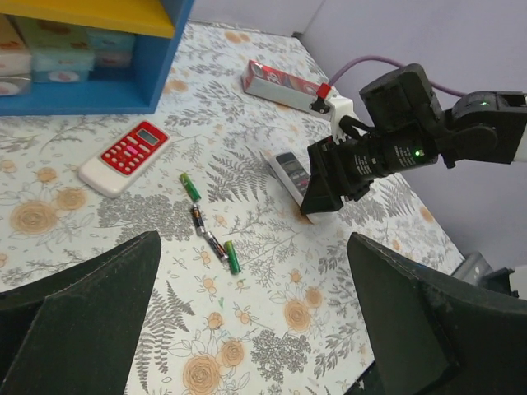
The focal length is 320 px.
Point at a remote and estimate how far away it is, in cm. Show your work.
Position in the image: (109, 172)
Opposite edges: (111, 144), (141, 174)
Span in pixels = sqrt((141 - 111)^2 + (174 - 144)^2) = 42 px
Physical span ≈ 5.3 cm
Depth = focal length * physical span / span in pixels = 320 * 5.3 / 42 = 40.4 cm
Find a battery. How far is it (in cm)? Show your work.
Position in the image: (212, 242)
Opposite edges: (206, 231), (225, 260)
Span in pixels = sqrt((225 - 206)^2 + (260 - 231)^2) = 35 px
Physical span ≈ 4.4 cm
Depth = focal length * physical span / span in pixels = 320 * 4.4 / 35 = 40.2 cm
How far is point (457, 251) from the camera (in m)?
0.711
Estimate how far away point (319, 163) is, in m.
0.443
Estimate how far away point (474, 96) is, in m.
0.358
